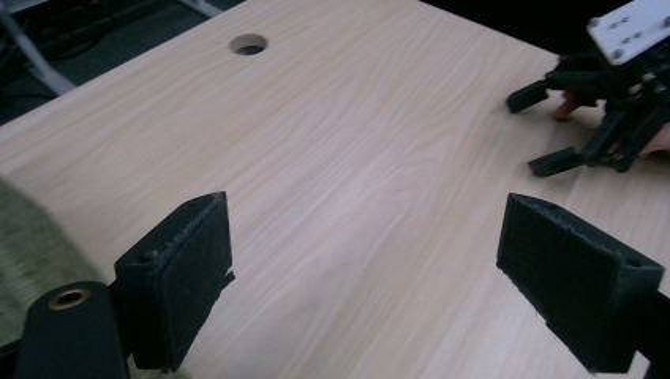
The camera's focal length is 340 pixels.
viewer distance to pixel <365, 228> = 296 millimeters
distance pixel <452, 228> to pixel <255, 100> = 249 millimeters
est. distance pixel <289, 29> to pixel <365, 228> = 318 millimeters
